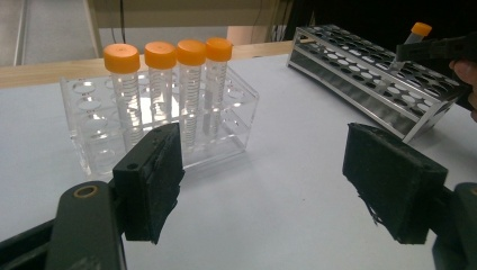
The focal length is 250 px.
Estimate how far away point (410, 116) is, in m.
0.315
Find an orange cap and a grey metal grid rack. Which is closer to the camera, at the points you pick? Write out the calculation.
Orange cap: pixel (122, 53), depth ≈ 14.9 cm
Grey metal grid rack: pixel (406, 97), depth ≈ 32.8 cm
Depths: 14.9 < 32.8
Closer to the camera: orange cap
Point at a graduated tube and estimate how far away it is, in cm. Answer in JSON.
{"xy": [191, 47], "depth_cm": 17.2}
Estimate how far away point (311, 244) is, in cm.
20.5
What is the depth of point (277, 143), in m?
0.296
